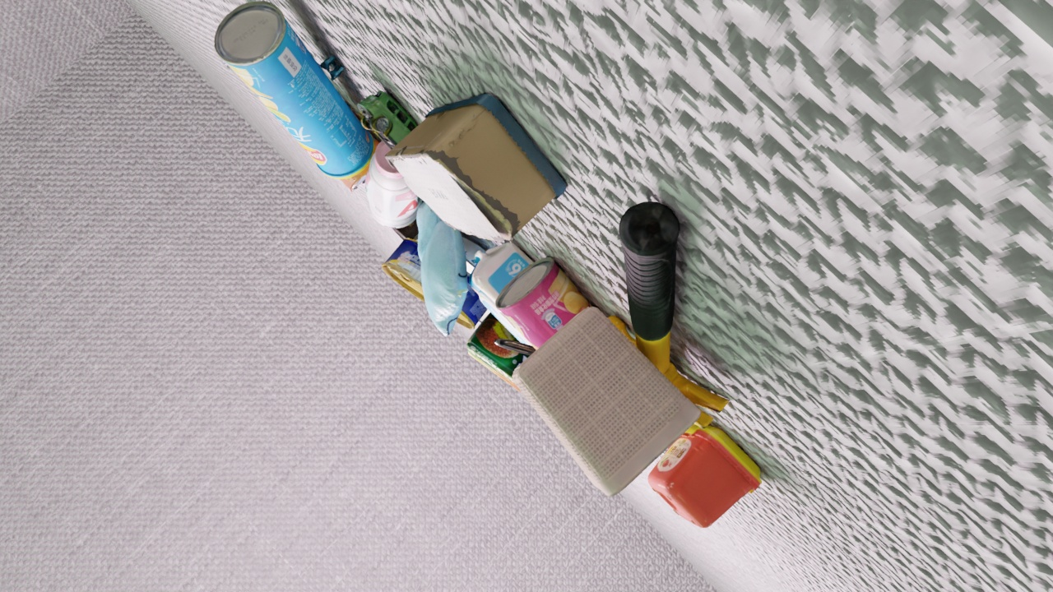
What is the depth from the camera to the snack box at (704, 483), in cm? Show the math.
Opposite edges: (672, 509), (737, 444)
True size parallel to the image plane ≈ 8.8 cm
Size in the image = √((737 − 672)² + (509 − 444)²) = 92 px
Focal length ≈ 750 px
Distance = focal length × true size ÷ size in the image = 750 × 8.8 ÷ 92 = 71.7 cm
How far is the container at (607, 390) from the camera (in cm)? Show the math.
Opposite edges: (547, 341), (657, 458)
True size parallel to the image plane ≈ 12.1 cm
Size in the image = √((657 − 547)² + (458 − 341)²) = 161 px
Distance = focal length × true size ÷ size in the image = 750 × 12.1 ÷ 161 = 56.4 cm
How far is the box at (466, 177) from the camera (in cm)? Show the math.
Opposite edges: (429, 113), (526, 224)
True size parallel to the image plane ≈ 10.7 cm
Size in the image = √((526 − 429)² + (224 − 113)²) = 147 px
Distance = focal length × true size ÷ size in the image = 750 × 10.7 ÷ 147 = 54.6 cm
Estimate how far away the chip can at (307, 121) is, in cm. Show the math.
Opposite edges: (228, 51), (351, 186)
True size parallel to the image plane ≈ 22.0 cm
Size in the image = √((351 − 228)² + (186 − 51)²) = 183 px
Distance = focal length × true size ÷ size in the image = 750 × 22.0 ÷ 183 = 90.2 cm
